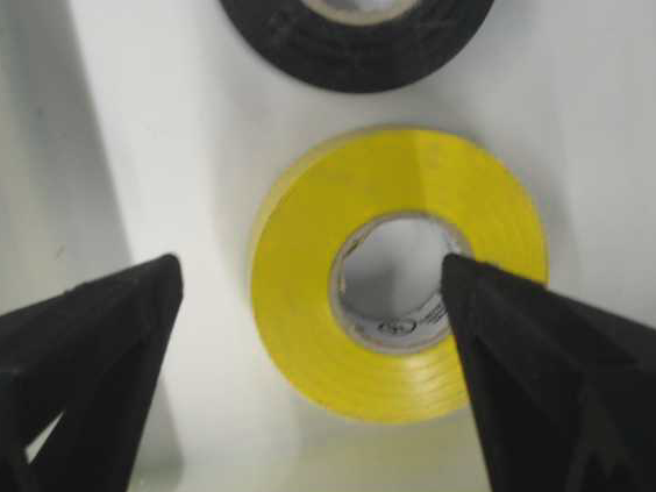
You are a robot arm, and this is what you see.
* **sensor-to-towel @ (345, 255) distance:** no towel in this image
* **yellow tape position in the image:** (397, 325)
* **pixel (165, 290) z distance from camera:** 15 centimetres
